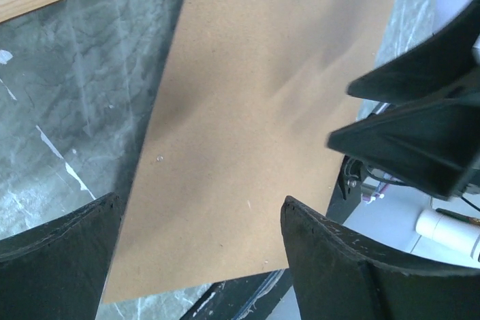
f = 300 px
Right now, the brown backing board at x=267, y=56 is 166 mm from the gripper tips.
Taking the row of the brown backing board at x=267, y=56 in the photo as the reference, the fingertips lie below it.
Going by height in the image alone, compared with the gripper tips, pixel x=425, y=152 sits higher.
